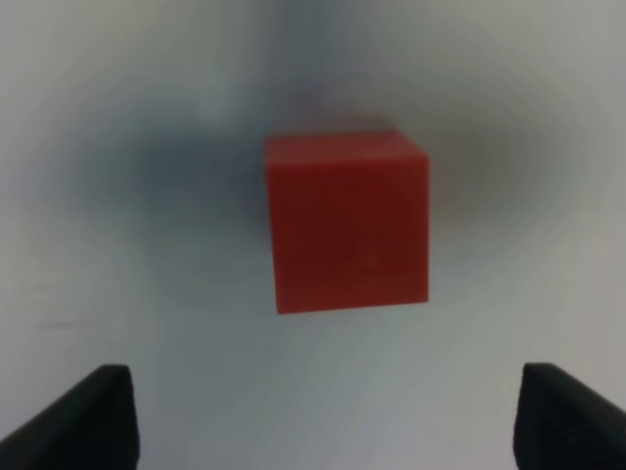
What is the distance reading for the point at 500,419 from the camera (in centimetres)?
19.3

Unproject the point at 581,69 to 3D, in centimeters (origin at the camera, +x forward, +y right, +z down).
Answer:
(17.0, 7.6, -4.6)

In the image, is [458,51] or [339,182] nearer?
[339,182]

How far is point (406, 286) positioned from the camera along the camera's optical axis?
0.454 feet

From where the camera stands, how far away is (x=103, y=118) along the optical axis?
0.525ft

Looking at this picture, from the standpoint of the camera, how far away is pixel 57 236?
6.53 inches

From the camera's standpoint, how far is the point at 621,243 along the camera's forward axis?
0.183 m

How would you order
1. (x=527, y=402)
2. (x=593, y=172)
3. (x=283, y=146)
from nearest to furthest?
(x=527, y=402), (x=283, y=146), (x=593, y=172)

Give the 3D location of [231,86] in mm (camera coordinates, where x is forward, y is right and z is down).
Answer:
(161, -22, -39)

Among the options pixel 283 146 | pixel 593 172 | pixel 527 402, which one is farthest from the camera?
pixel 593 172

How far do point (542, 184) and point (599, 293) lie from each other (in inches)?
1.59

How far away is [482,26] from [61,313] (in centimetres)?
14.3

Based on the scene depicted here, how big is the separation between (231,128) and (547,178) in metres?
0.093

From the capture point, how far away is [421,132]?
0.555 feet

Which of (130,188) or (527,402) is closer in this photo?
(527,402)

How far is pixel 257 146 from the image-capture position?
16.6 centimetres

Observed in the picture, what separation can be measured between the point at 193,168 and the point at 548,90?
0.103 m

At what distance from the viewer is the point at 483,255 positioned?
17.9cm

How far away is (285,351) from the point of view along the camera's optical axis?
0.592 feet

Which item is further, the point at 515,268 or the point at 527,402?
the point at 515,268

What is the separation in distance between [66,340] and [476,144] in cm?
13.1

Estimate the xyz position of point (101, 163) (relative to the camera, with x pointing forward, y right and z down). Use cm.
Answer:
(16.3, -5.7, -1.9)

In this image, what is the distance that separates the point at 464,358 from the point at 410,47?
3.75 inches
